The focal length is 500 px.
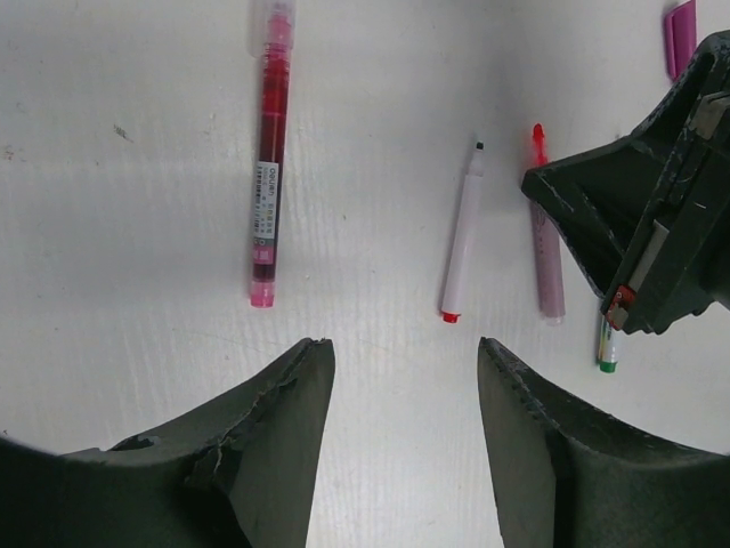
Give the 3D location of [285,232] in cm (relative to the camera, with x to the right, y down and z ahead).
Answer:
(-3.3, -1.7, 21.2)

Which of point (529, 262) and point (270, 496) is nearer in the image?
point (270, 496)

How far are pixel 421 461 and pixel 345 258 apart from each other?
0.12m

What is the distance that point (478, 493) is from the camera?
0.28m

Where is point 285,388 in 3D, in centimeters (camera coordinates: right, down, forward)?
(-1.5, 2.2, 9.6)

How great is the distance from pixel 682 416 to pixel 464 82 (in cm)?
28.0

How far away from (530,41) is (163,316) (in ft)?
0.67

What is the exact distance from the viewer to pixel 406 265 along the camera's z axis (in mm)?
233

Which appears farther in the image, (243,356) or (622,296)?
(243,356)

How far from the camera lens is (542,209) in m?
0.24

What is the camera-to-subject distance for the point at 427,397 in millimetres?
254

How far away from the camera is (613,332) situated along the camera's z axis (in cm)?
27.9

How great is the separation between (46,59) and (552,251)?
0.23 meters

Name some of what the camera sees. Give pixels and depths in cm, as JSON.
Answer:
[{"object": "green-ended pen", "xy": [607, 349], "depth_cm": 28.1}, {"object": "magenta cap", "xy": [680, 32], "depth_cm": 24.6}, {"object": "dark red pen", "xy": [269, 171], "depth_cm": 19.8}]

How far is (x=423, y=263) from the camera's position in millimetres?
236

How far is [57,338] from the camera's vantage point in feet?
0.64

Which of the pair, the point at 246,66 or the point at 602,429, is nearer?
the point at 602,429

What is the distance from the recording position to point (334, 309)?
0.23 meters
